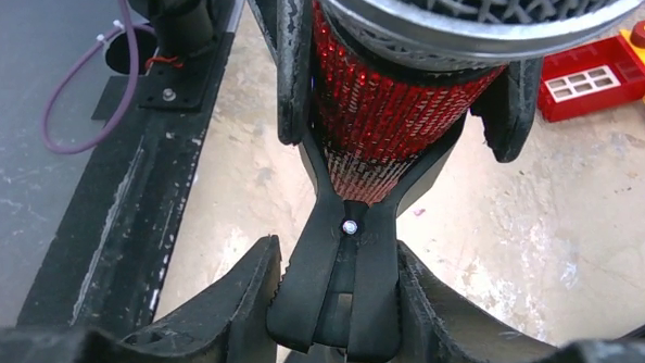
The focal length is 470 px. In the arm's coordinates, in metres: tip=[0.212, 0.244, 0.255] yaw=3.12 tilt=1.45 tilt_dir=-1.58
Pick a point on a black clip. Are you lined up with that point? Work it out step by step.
Black clip: at (344, 278)
Spot straight below the gripper: (332, 275)
Error right in the picture ≈ 0.004 m
Error up in the picture ≈ -0.015 m
Picture right, in the arm's axes = (cos(yaw), sin(yaw)) = (cos(3.12), sin(3.12)) = (-1.000, 0.022)
Picture up, in the arm's axes = (-sin(yaw), cos(yaw)) = (-0.022, -1.000)
Move = error right * picture right + error up * picture up = 0.004 * (-1.000, 0.022) + (-0.015) * (-0.022, -1.000) = (-0.004, 0.015) m
Goal = tip + move = (0.212, 0.244) + (-0.004, 0.015) = (0.208, 0.259) m
Distance to move = sqrt((-0.004)^2 + 0.015^2) = 0.016 m
Lined up (within 0.02 m)? 0.016 < 0.02, so yes
